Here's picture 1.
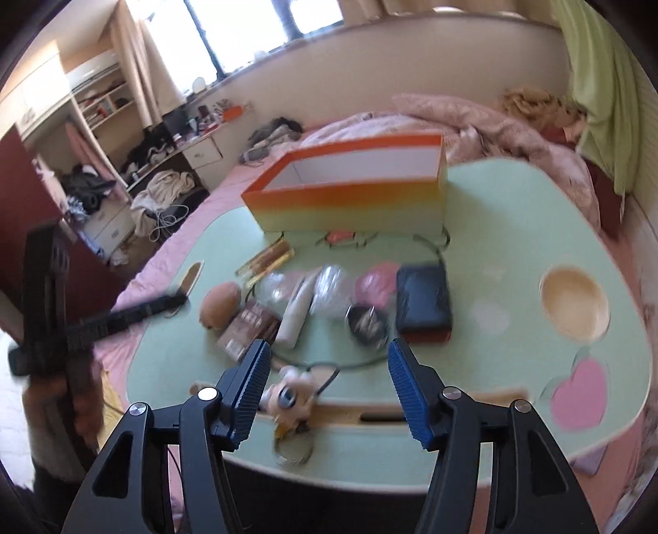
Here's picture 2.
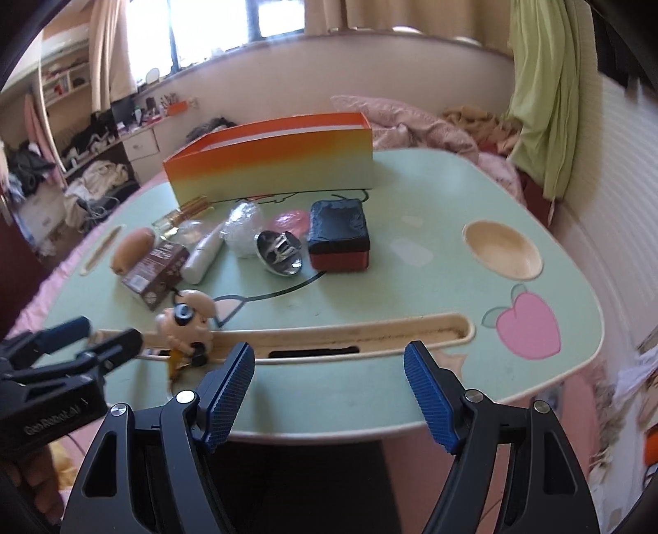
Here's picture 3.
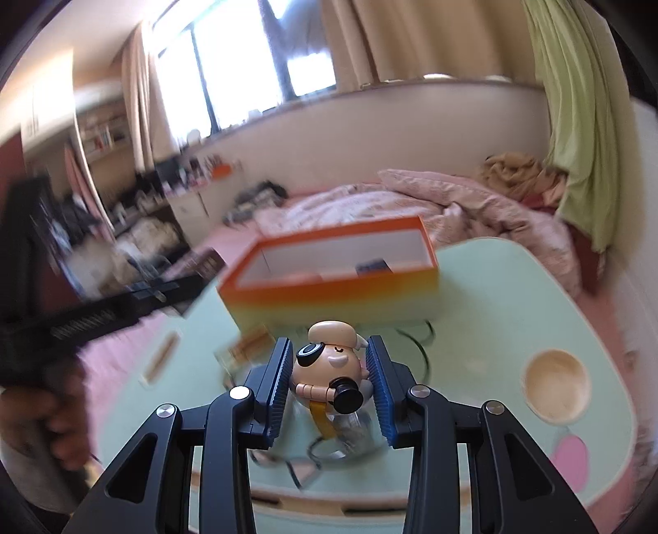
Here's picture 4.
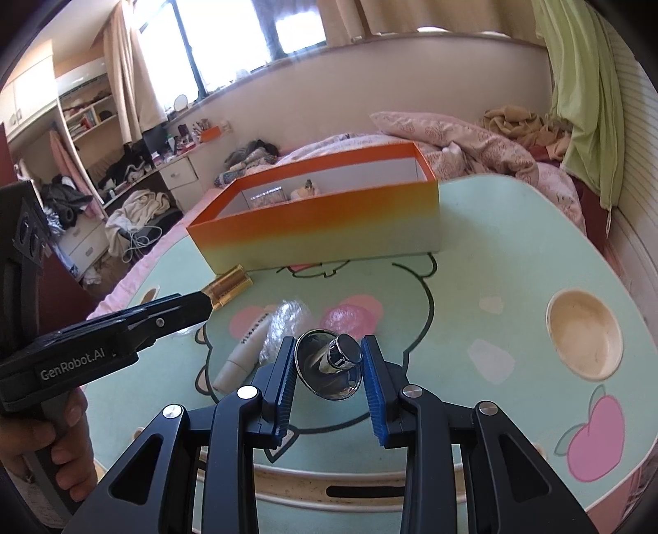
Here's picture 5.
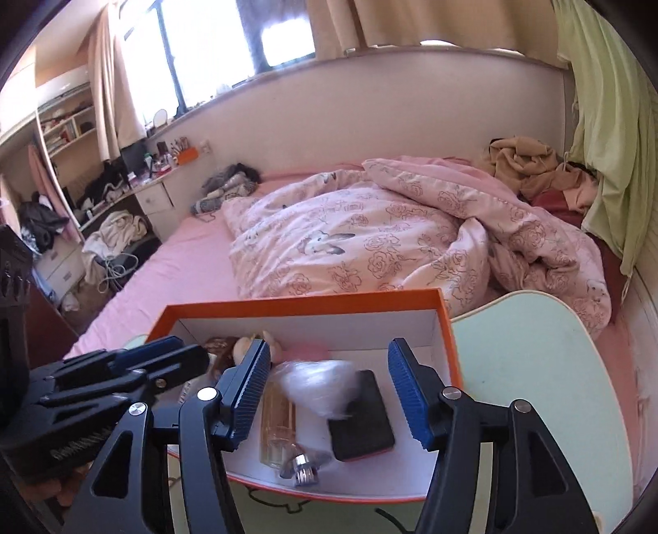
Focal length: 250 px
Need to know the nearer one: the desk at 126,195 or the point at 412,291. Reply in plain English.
The point at 412,291, by the look of it.
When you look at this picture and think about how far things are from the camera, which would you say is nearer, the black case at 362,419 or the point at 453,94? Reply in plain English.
The black case at 362,419, it seems.
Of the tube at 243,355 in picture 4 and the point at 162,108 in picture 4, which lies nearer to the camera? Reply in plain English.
Closer: the tube at 243,355 in picture 4
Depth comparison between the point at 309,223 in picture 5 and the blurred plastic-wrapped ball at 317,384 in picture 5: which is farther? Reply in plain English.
It would be the point at 309,223 in picture 5.
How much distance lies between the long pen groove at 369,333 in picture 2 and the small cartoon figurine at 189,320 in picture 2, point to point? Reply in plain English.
I get 100 mm.
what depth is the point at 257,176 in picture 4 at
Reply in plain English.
312 mm or so.
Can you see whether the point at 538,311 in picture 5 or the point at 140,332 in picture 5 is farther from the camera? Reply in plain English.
The point at 140,332 in picture 5 is the more distant one.
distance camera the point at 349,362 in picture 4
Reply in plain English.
The camera is 108 mm from the point at 349,362 in picture 4.
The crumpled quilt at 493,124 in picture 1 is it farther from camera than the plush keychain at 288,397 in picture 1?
Yep
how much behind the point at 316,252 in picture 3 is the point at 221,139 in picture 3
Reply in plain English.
The point at 221,139 in picture 3 is farther by 1116 mm.
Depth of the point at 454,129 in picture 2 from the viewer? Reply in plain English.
Roughly 394 mm from the viewpoint.
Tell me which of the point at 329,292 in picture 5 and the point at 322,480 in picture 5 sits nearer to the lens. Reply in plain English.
Closer: the point at 322,480 in picture 5
